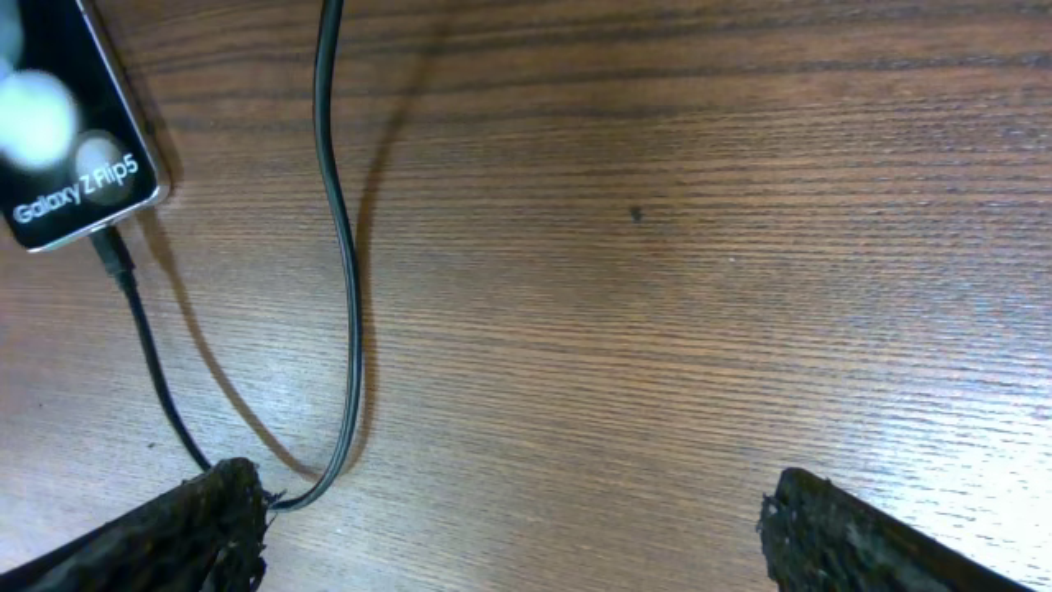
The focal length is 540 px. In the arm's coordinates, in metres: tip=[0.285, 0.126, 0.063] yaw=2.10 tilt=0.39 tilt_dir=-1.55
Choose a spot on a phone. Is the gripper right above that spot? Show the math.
Phone: pixel (83, 171)
Where the gripper would land: (603, 356)
Gap right in the image ≈ -0.209 m
Gap up in the image ≈ 0.052 m
Image right, in the arm's axes = (cos(yaw), sin(yaw)) = (cos(2.10), sin(2.10)) = (-0.505, 0.863)
Image up, in the arm's axes = (-sin(yaw), cos(yaw)) = (-0.863, -0.505)
Move = gap right * image right + gap up * image up = -0.209 * (-0.505, 0.863) + 0.052 * (-0.863, -0.505) = (0.061, -0.207) m
Target = tip + move = (0.285, 0.126) + (0.061, -0.207) = (0.346, -0.081) m
Length of the move = sqrt(0.061^2 + (-0.207)^2) = 0.216 m
Lined up (within 0.02 m)? 0.216 >= 0.02, so no
